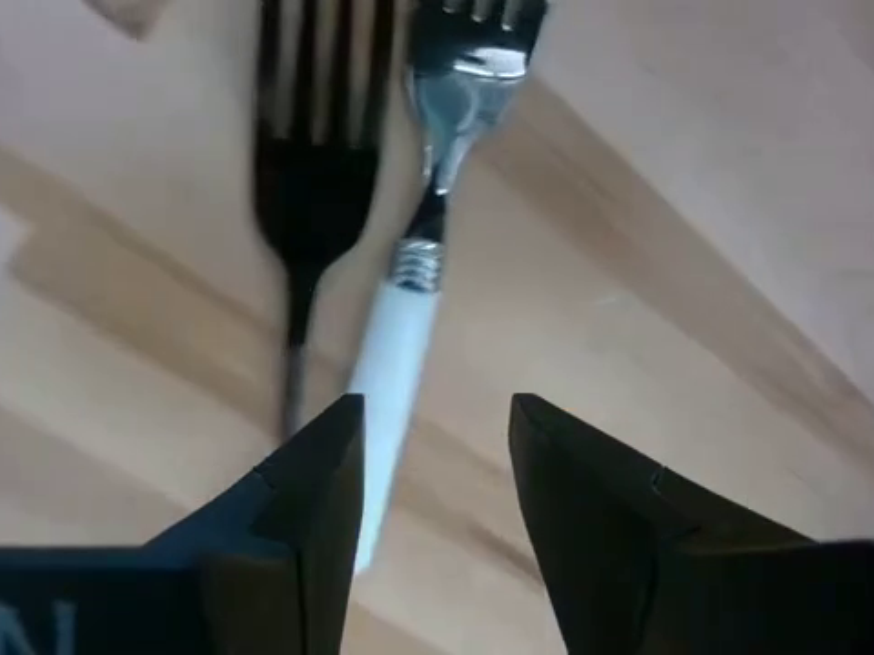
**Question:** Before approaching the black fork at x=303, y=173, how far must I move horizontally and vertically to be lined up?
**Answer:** 3.0 centimeters to the left and 4.2 centimeters up in the end effector's frame.

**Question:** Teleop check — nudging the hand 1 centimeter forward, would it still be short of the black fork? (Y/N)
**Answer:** Y

